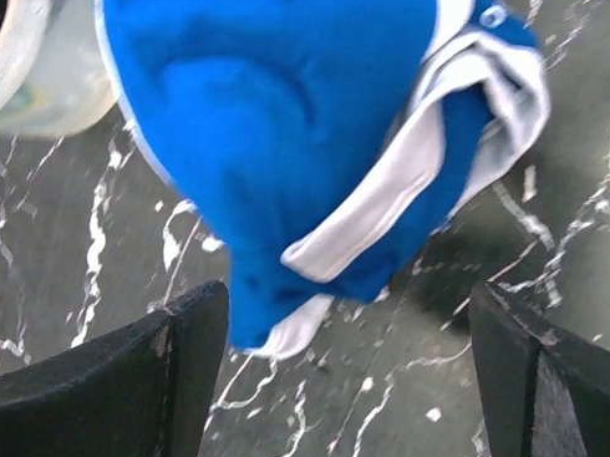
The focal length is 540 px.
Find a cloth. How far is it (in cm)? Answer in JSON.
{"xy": [331, 80], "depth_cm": 13.9}
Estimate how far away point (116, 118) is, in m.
0.223
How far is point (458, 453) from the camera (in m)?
0.195
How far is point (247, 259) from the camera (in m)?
0.173
